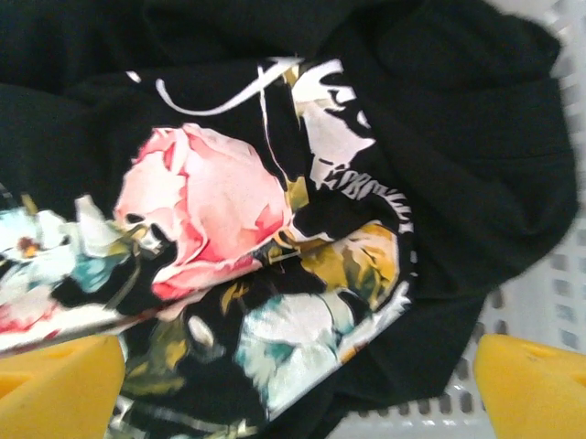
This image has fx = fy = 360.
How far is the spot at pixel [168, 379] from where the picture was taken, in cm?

10.7 centimeters.

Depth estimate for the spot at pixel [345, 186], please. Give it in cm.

11.4 centimeters.

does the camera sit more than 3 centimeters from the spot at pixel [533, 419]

Yes.

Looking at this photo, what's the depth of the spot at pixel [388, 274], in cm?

11.3 centimeters.

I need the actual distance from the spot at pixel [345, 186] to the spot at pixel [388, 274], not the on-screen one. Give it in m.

0.031 meters.

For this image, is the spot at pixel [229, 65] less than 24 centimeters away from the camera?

Yes.

